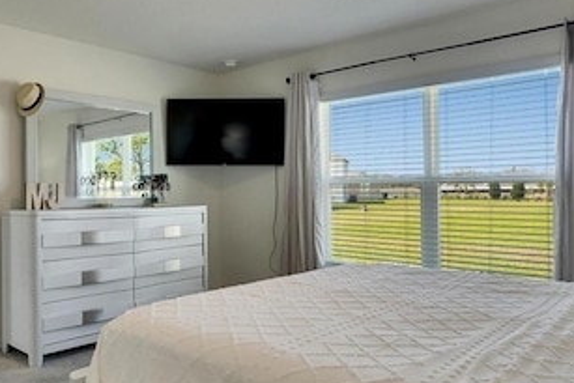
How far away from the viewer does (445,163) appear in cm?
392

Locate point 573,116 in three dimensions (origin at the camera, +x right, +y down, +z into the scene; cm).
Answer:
(154, -42, 329)

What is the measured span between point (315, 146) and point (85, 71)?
1983 millimetres

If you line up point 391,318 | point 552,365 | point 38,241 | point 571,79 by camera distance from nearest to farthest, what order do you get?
point 552,365, point 391,318, point 38,241, point 571,79

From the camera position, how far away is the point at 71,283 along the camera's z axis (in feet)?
9.96

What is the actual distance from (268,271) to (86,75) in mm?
2351

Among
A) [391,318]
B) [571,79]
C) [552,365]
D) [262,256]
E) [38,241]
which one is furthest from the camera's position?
[262,256]

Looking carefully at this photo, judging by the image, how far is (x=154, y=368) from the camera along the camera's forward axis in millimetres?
1357

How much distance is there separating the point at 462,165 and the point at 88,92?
2.83 metres

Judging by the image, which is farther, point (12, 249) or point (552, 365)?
point (12, 249)

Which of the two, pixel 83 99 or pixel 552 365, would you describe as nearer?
pixel 552 365

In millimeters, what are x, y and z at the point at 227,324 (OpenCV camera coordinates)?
(-193, 400, 1484)

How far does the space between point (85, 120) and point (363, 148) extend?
89.0 inches

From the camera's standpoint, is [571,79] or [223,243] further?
[223,243]

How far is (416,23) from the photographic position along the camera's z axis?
12.5 feet

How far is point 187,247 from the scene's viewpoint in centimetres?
393

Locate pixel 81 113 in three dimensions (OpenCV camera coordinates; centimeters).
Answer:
(-165, -63, 367)

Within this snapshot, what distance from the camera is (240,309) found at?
5.56 feet

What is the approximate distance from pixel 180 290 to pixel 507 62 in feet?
9.01

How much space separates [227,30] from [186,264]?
1.84 metres

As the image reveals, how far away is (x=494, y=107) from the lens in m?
3.73

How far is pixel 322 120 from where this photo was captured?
4413mm

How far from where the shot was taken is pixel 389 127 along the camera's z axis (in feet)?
13.6
